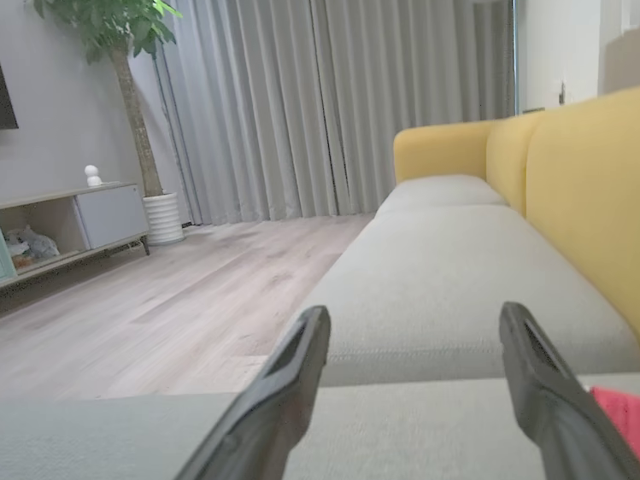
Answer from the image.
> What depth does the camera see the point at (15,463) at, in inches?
15.8 inches from the camera.
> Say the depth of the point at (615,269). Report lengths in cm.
63.2 centimetres or so.
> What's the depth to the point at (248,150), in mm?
3927 millimetres from the camera.
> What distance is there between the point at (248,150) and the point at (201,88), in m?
Approximately 0.615 metres.
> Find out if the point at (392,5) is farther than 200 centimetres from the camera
yes
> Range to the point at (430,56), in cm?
I'd say 334.9 centimetres.
